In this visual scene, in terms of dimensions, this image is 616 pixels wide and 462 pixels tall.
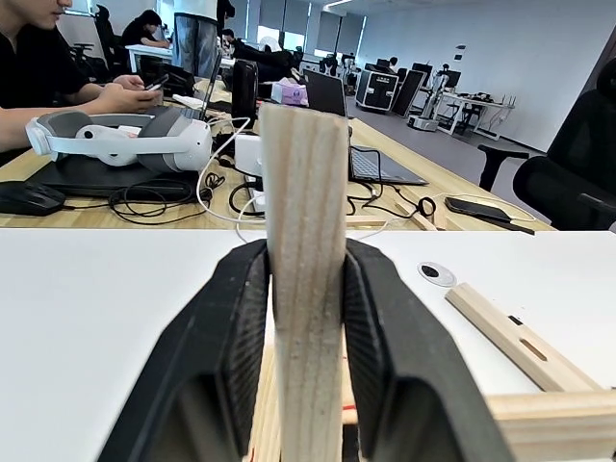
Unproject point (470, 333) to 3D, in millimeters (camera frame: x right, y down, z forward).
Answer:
(202, 117, 358)

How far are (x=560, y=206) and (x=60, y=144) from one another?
1.539 meters

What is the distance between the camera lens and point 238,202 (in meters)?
0.544

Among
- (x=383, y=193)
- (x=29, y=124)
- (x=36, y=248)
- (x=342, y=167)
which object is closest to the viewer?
(x=342, y=167)

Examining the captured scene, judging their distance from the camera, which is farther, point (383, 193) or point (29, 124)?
point (383, 193)

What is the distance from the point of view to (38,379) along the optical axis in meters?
0.230

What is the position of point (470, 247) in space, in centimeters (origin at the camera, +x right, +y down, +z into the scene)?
(30.8, 1.8, 54.6)

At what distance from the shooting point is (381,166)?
0.907 meters

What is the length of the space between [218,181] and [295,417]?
1.804 feet

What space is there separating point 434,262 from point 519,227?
13.66 inches

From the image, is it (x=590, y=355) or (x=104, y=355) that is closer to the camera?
(x=104, y=355)

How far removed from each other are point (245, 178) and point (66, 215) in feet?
1.058

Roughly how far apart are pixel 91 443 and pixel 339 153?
261 mm

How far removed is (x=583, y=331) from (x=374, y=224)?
0.340 meters

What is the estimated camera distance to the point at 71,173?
1.608 feet

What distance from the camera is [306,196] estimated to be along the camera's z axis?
3.11 inches

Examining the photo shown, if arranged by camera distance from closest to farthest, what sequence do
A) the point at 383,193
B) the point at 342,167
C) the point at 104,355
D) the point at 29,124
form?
the point at 342,167, the point at 104,355, the point at 29,124, the point at 383,193

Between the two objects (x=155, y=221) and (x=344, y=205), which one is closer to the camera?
(x=344, y=205)

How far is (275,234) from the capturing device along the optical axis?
8.2 centimetres

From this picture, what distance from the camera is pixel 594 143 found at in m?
1.147

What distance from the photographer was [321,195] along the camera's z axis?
0.079 meters

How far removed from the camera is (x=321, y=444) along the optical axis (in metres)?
0.105

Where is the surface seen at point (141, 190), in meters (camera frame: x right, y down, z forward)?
(-0.273, -0.080, 0.487)
